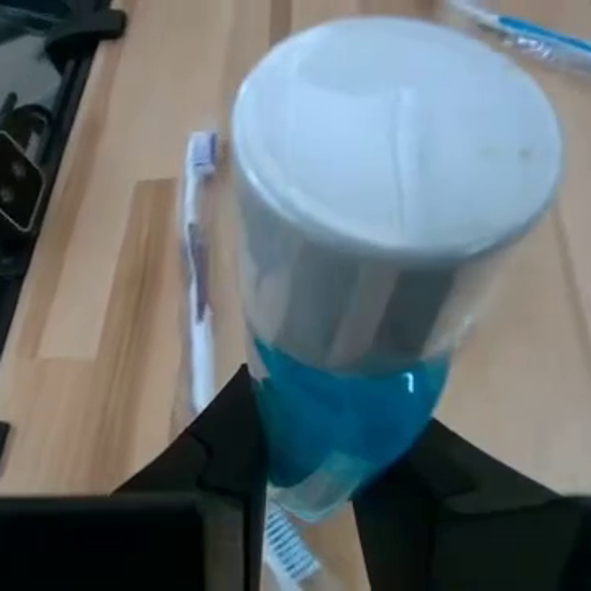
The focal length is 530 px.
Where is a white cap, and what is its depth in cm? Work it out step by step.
Pixel: (398, 130)
Opposite edges: (233, 113), (561, 164)
Span in the image = √((561 − 233)² + (164 − 113)²) = 332 px
Actual span ≈ 3.1 cm
Depth = focal length × actual span / span in the image = 530 × 3.1 / 332 = 4.9 cm
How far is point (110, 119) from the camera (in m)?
0.34
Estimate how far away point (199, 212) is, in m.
0.29
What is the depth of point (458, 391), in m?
0.22
